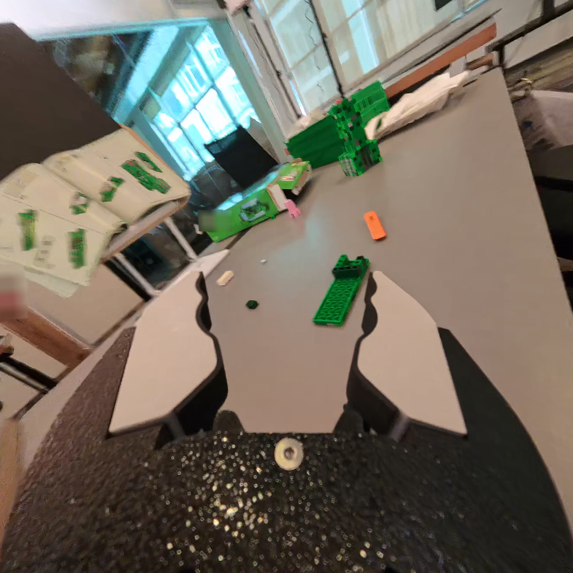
Q: the long green plate at (x=337, y=294) vs the point at (x=205, y=198), which is further away
Format: JSON
A: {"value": "point at (x=205, y=198)"}
Q: What is the depth value of the point at (x=257, y=400)? Give it in cm. Round it. Format: JSON
A: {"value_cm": 21}
Q: Which has more distance from the camera: the point at (x=465, y=414) or the point at (x=325, y=410)? Format: JSON
A: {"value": "point at (x=325, y=410)"}
Q: Depth of the point at (x=170, y=48) from the viewer? Give it in cm. Round it. Format: JSON
A: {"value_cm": 421}
Q: Let me know the depth of the point at (x=133, y=82). Give it in cm. Round it. Format: JSON
A: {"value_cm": 414}
Q: From the point at (x=257, y=400), how far is the long green plate at (x=337, y=294)? Give it in cm. Round it. Format: JSON
A: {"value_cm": 13}
